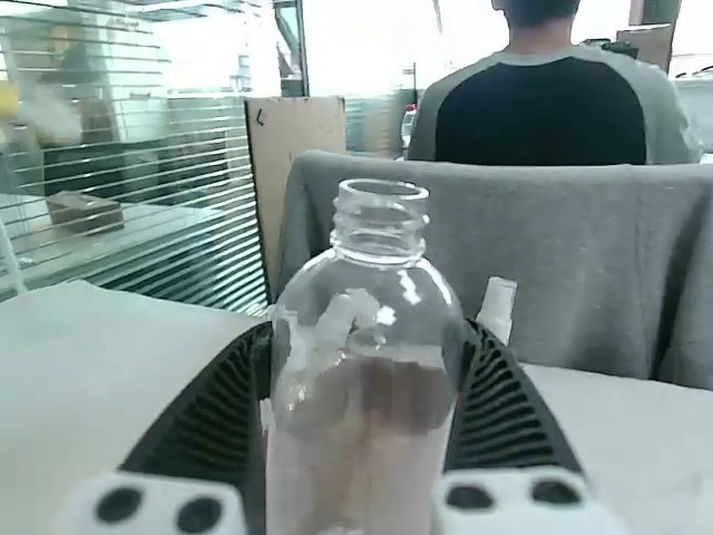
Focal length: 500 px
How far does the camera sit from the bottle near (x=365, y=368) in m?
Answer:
0.115m
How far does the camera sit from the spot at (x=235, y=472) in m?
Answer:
0.087m
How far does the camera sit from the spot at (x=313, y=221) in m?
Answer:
0.591m
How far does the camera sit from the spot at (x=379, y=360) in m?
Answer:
0.115m
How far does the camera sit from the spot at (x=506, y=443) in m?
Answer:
0.090m
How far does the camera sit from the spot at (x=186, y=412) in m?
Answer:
0.093m
